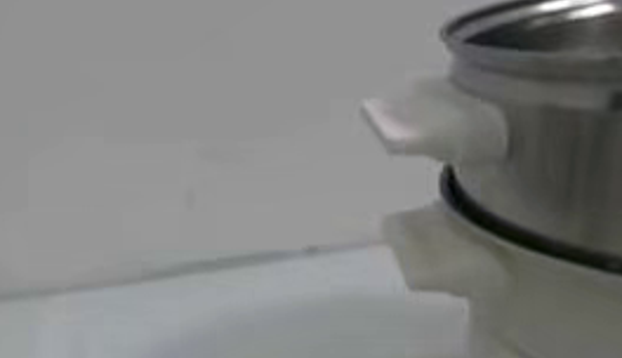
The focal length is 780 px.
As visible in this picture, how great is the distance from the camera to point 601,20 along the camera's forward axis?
0.466 meters

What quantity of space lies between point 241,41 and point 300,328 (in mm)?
247

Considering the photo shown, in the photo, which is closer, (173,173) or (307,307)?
(307,307)

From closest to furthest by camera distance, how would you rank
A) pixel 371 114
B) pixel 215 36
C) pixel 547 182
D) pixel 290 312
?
pixel 547 182 < pixel 371 114 < pixel 290 312 < pixel 215 36

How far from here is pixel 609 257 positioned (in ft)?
0.925

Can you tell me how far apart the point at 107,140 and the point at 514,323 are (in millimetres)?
438

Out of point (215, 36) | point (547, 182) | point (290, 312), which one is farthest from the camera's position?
point (215, 36)

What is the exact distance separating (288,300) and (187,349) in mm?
105

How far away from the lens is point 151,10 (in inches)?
25.47

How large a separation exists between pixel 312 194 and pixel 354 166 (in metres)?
0.045

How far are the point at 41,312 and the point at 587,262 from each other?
0.498m

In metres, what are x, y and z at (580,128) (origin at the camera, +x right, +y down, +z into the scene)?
(0.088, -0.016, 0.280)

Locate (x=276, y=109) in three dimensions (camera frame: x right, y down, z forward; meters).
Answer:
(-0.032, -0.059, 0.686)

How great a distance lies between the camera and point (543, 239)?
0.305 meters

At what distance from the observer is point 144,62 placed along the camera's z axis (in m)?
0.657

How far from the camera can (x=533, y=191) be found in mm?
305

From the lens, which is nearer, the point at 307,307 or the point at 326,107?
the point at 307,307

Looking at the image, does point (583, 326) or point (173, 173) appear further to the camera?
point (173, 173)

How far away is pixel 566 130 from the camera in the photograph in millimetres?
285

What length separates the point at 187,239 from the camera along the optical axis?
70.3cm

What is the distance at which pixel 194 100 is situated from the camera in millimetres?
671

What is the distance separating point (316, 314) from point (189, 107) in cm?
21.1

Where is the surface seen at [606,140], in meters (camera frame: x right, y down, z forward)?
(0.095, -0.011, 0.273)
